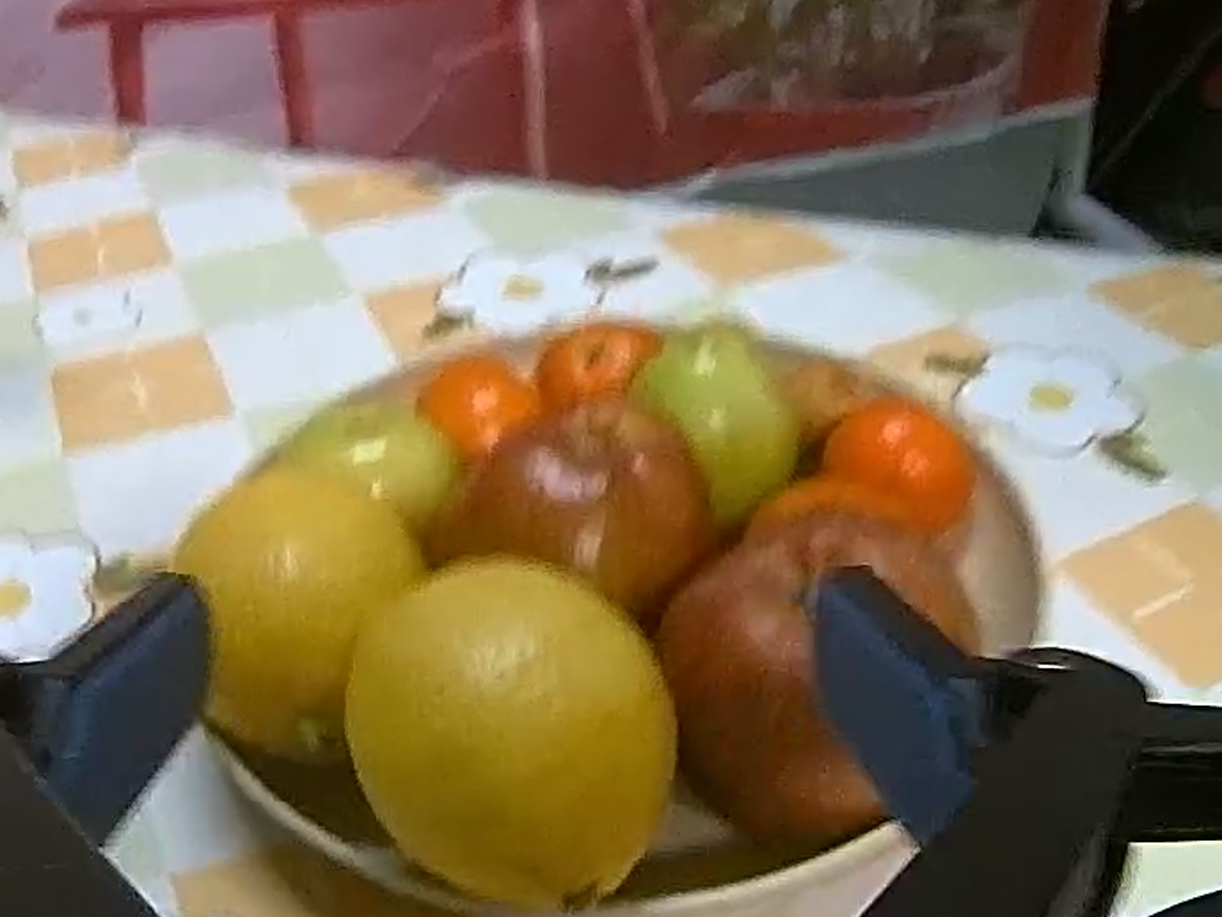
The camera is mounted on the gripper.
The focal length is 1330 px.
- Which side of the fruit bowl seen at x=707, y=887 is the large yellow citrus fruit seen at x=508, y=711 on in the image, left or right?
- Left
- Is the large yellow citrus fruit seen at x=508, y=711 too wide to be grasped by fingers that can open only to 10 centimeters? Write 1 for yes and 0 for no.
- 0
- In the image, is the large yellow citrus fruit seen at x=508, y=711 down or up with respect to the fruit bowl seen at x=707, y=887?
- Up
